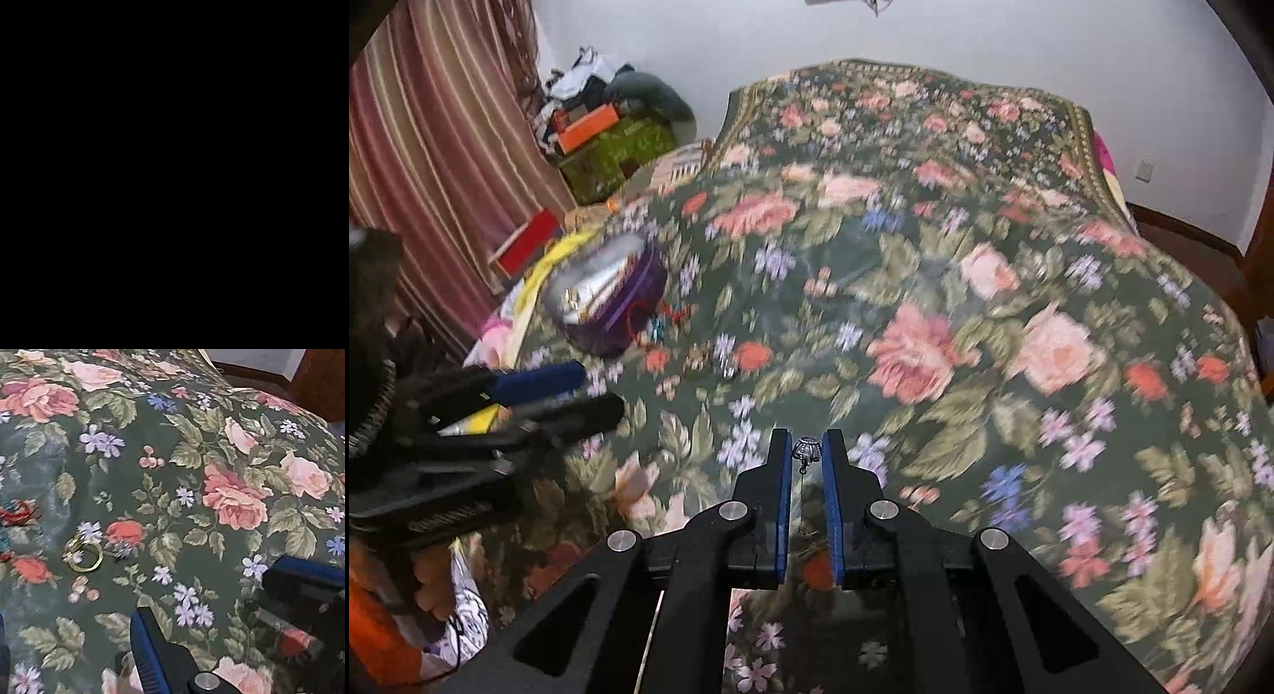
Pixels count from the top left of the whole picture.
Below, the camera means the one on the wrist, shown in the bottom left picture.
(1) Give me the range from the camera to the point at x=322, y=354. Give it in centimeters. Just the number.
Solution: 178.9
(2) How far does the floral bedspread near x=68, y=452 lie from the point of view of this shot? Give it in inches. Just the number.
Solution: 7.8
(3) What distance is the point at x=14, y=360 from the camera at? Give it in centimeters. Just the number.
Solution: 23.4
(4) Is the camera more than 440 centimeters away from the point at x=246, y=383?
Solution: no
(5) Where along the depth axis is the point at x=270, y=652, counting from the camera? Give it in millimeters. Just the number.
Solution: 183
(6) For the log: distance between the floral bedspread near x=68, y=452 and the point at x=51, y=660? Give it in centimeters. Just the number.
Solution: 12.4
